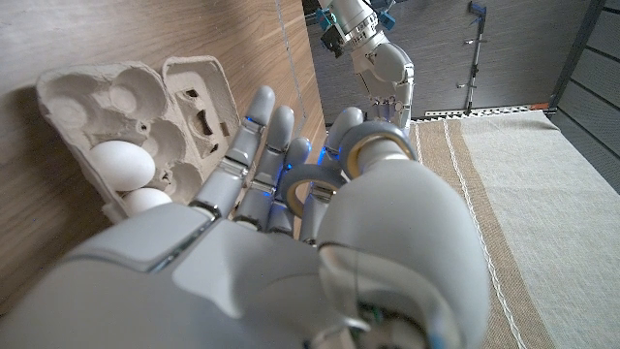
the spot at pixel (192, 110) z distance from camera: 289 mm.
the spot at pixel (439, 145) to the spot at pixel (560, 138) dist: 361 mm.
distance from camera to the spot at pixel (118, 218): 171 mm.
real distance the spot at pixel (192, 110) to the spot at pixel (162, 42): 80 mm.
